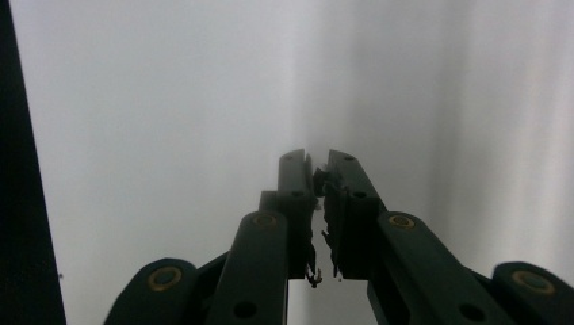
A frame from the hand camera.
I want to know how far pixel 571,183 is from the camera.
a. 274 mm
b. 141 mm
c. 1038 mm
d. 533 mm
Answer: b
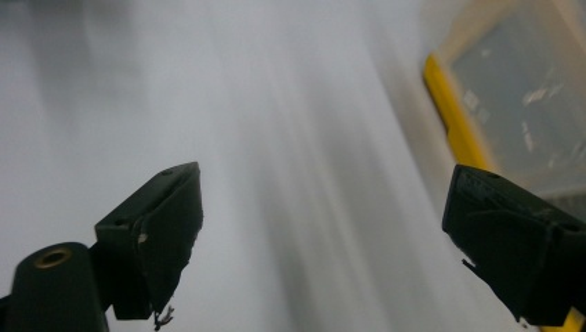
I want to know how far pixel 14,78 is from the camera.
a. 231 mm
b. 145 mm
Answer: a
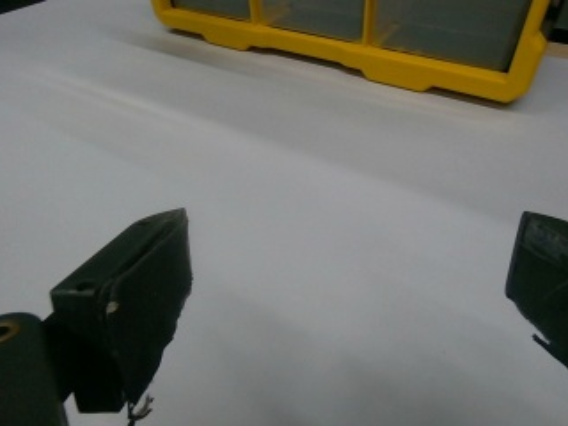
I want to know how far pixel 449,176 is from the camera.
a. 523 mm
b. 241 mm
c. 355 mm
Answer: b
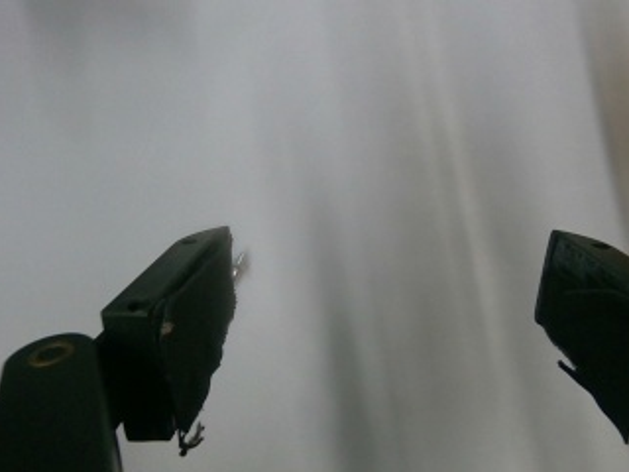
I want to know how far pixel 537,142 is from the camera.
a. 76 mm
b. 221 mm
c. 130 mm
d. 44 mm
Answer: b
